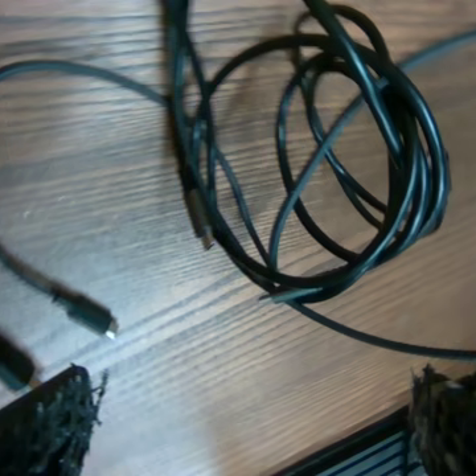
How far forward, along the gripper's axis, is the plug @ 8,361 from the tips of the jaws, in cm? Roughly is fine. 10 cm
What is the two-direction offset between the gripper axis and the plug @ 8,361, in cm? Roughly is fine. left 13 cm, down 9 cm
